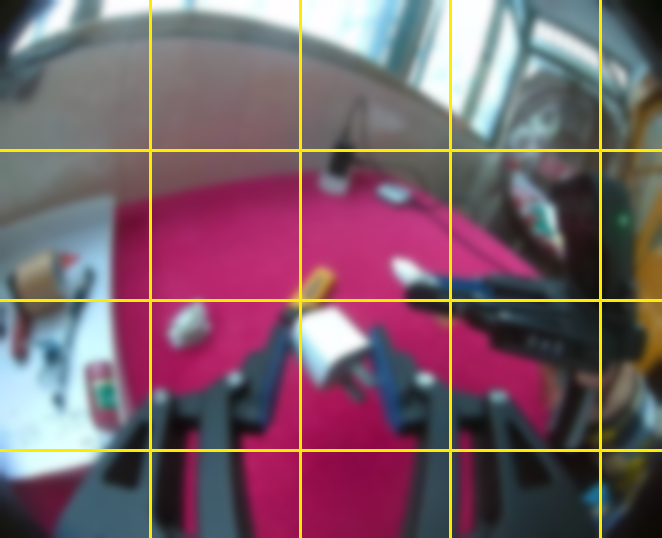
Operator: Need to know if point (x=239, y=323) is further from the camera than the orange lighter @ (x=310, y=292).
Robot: No.
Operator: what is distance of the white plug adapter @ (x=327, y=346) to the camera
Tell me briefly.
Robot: Roughly 100 mm.
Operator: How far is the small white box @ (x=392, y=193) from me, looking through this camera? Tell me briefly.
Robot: Somewhere near 498 mm.
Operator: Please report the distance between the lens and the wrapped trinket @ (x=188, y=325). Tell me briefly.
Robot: Looks like 170 mm.
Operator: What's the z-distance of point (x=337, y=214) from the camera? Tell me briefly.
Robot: 400 mm from the camera.
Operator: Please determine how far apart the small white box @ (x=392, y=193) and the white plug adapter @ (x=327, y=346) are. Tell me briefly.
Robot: Just about 460 mm.
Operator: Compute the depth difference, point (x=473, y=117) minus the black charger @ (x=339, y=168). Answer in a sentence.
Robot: It's 745 mm farther away.
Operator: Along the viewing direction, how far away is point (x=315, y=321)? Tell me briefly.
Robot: Approximately 111 mm.
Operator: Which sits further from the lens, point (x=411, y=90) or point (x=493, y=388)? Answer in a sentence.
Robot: That's point (x=411, y=90).
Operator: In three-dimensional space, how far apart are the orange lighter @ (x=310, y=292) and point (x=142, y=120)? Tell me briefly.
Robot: About 327 mm.
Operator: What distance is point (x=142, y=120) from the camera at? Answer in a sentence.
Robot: It's 234 mm away.
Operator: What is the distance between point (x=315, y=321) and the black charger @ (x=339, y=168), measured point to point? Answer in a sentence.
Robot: They're about 393 mm apart.
